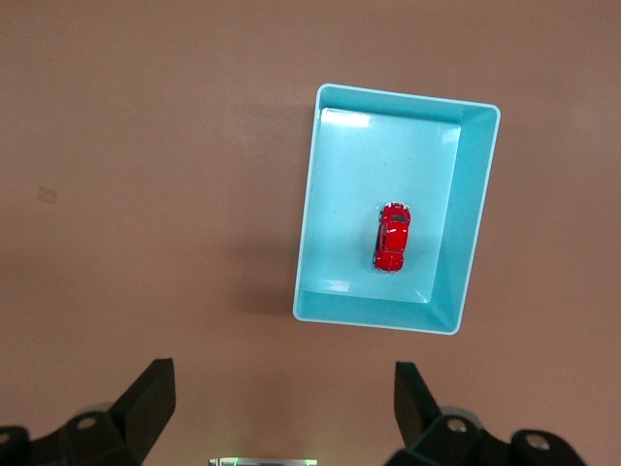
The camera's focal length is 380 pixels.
In the real scene, the toy near 393,237 and the box near 467,224 are separated by 107 mm, point to point.
With the spot at pixel 146,448 set to zero depth, the box near 467,224 sits at 408 mm.
The straight-line distance between the spot at pixel 300,260 and the spot at pixel 214,157 is 219 mm.
The depth at the toy near 393,237 is 575 mm.
From the spot at pixel 511,123 to the spot at pixel 393,23 it is 241 mm.
